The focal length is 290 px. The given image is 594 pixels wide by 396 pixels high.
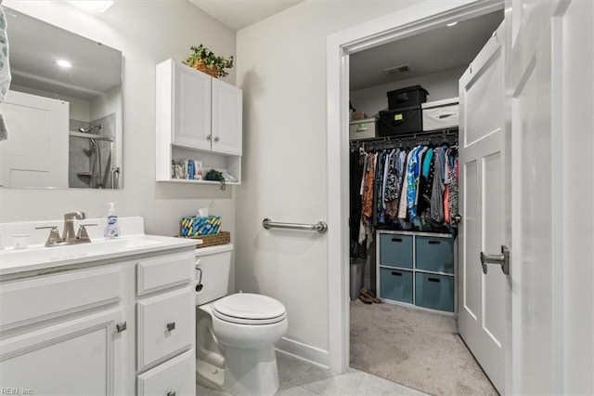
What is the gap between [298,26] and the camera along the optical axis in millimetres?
2059

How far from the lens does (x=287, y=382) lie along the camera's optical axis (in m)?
1.73

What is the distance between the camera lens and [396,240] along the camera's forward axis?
122 inches

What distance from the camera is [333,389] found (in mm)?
1672

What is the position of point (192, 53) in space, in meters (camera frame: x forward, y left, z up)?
(2.01, 0.72, 1.00)

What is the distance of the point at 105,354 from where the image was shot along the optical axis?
1120 mm

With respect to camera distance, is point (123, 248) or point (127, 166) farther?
point (127, 166)

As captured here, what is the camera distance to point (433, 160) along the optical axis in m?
2.82

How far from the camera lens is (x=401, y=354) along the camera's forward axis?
2.05m

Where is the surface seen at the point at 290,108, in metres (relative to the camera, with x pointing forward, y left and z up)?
(2.08, 0.04, 0.64)

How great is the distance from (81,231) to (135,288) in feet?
1.60

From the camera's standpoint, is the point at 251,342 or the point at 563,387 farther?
the point at 251,342

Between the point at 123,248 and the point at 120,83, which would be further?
the point at 120,83

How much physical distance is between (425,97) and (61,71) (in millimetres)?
3074

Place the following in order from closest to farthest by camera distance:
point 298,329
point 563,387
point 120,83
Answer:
1. point 563,387
2. point 120,83
3. point 298,329

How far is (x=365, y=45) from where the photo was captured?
1803mm

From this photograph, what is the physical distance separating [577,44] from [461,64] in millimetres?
3358

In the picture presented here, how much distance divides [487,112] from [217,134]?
5.60ft

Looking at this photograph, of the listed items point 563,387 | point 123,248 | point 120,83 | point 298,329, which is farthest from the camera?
point 298,329

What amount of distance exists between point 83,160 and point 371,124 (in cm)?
275

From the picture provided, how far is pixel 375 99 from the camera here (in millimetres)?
3691

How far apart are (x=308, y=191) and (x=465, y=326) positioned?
1.55 meters

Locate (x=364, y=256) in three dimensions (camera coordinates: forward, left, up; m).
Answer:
(3.24, -0.75, -0.65)
